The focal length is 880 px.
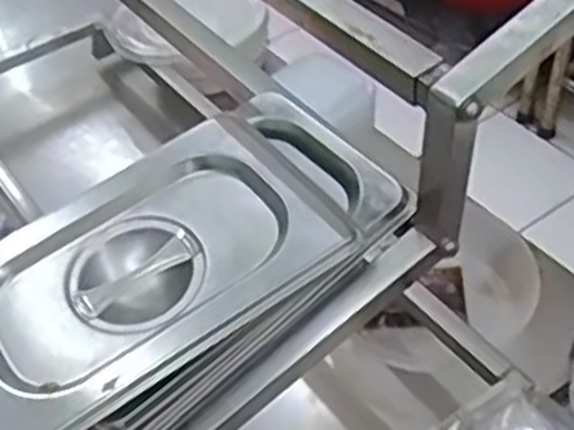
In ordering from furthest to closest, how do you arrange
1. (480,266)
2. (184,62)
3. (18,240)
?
1. (184,62)
2. (480,266)
3. (18,240)

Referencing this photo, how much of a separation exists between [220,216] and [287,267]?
0.157 ft

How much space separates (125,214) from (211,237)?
47 millimetres

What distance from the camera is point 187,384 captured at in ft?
1.217

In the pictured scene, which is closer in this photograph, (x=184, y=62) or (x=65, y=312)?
(x=65, y=312)

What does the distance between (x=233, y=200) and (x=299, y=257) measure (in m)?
0.049

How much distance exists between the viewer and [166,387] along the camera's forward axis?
36.8cm

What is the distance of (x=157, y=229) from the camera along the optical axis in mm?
407

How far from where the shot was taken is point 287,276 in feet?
1.237

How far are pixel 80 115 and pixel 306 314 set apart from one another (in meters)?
0.631

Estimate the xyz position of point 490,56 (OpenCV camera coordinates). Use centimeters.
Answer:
(7.7, -6.0, 33.9)

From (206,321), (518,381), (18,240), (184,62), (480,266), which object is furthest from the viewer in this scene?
(184,62)

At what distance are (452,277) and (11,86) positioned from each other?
0.486 meters

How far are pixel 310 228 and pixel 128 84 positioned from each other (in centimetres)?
60.9

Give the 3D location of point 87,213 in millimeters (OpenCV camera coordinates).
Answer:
(-96, -1, 415)

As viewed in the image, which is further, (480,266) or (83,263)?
(480,266)

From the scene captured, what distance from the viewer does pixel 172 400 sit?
372 millimetres

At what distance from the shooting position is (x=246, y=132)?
0.437 m

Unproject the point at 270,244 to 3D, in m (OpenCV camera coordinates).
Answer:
(-0.008, 0.013, 0.392)

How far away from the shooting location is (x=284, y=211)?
1.306 ft

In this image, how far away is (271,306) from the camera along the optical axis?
0.375 m

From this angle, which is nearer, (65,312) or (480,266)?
(65,312)

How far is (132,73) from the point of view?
0.947 meters
